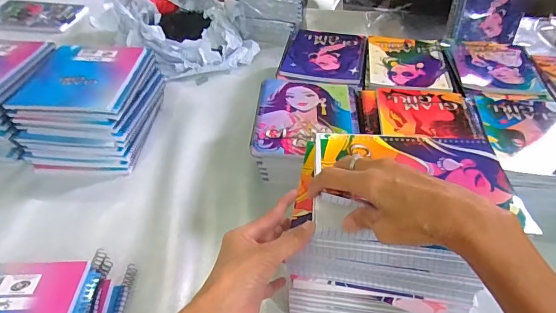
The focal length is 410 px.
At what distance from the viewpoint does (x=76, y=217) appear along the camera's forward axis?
0.595 meters

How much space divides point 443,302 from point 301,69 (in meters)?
0.492

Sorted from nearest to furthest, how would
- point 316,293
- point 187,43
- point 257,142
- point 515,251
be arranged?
point 515,251 → point 316,293 → point 257,142 → point 187,43

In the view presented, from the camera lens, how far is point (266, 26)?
1.049 metres

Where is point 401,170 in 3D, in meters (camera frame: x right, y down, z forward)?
(0.096, 0.011, 0.314)

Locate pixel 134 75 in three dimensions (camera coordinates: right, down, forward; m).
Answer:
(-0.237, -0.135, 0.699)

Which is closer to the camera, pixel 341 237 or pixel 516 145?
pixel 341 237

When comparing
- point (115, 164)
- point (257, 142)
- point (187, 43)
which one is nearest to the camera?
point (257, 142)

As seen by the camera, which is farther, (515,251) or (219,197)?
(219,197)

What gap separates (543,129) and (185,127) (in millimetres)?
597

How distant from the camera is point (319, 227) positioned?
38.0cm

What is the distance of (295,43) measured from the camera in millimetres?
858

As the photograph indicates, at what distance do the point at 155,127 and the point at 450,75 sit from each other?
0.557 m

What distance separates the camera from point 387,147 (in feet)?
1.520

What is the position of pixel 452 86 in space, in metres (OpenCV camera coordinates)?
(0.317, -0.127, 0.730)

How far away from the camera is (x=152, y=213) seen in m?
0.598

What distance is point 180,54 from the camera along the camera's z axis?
34.92 inches

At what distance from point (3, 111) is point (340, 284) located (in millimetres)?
563

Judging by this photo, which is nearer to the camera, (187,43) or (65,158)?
(65,158)

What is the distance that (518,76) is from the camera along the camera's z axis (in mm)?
745

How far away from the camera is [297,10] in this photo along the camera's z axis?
1021 mm

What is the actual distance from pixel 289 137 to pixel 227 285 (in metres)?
0.318

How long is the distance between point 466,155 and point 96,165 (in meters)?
0.542
